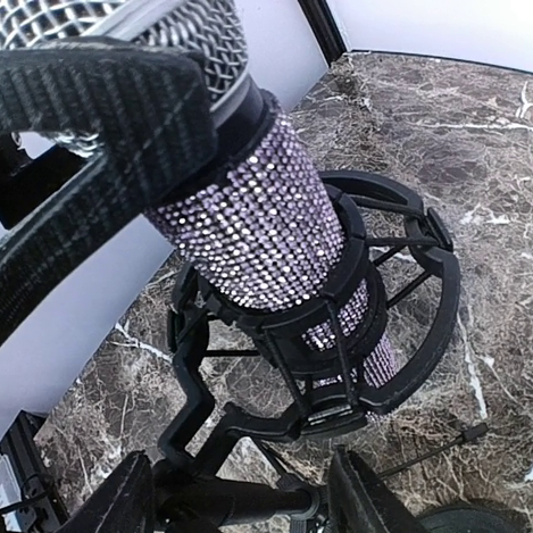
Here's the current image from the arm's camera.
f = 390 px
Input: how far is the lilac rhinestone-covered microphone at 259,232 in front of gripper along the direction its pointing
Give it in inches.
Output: 0.6 in
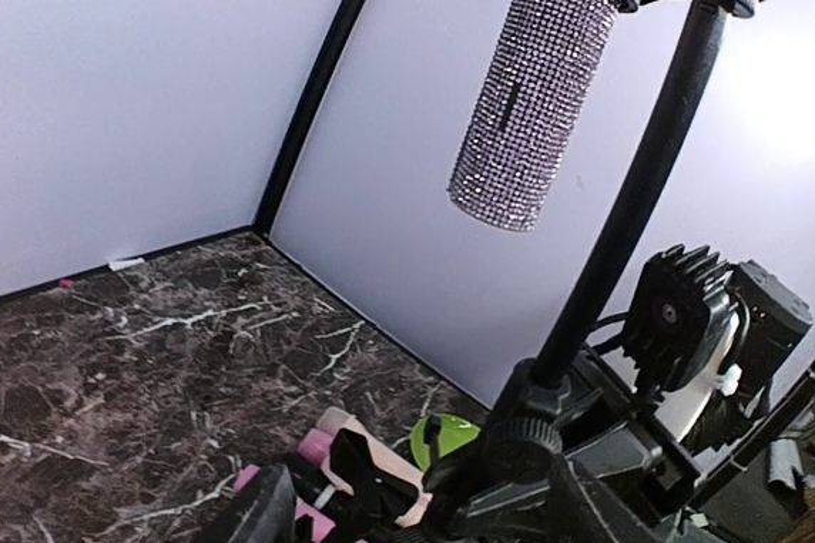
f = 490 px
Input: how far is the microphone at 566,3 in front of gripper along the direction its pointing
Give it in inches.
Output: 3.9 in
